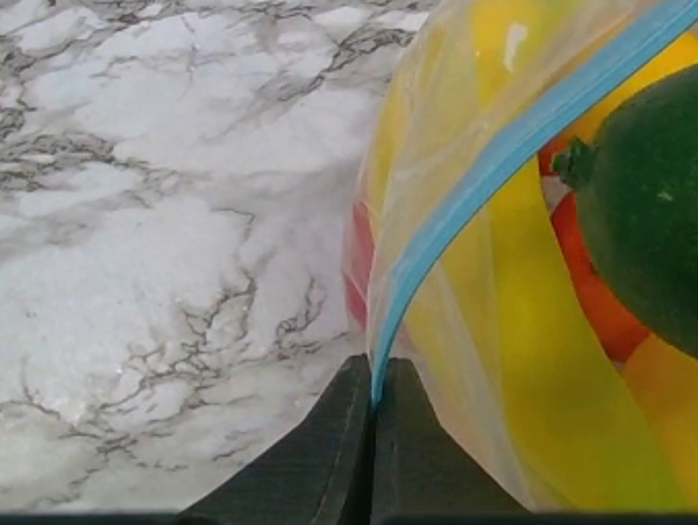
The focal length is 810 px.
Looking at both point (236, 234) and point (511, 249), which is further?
point (236, 234)

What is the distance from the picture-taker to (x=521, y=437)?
0.639 ft

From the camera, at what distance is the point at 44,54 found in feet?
1.121

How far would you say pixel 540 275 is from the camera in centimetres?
19.0

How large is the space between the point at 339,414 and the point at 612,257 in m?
0.061

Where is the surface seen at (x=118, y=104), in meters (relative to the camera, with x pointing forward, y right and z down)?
(0.340, -0.093, -0.064)

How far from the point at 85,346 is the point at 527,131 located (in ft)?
0.796

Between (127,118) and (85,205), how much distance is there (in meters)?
0.039

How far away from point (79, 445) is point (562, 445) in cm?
20.0

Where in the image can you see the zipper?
(577, 104)

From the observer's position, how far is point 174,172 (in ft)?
1.105

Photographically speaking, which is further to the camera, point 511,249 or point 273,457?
point 511,249

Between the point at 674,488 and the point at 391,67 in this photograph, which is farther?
the point at 391,67

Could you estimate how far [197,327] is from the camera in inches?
12.88

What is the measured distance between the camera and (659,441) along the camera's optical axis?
20.3 centimetres

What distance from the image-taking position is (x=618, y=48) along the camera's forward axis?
0.123 meters

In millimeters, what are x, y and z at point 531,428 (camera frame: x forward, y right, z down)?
(193, 45, 40)

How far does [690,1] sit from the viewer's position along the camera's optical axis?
0.387 feet
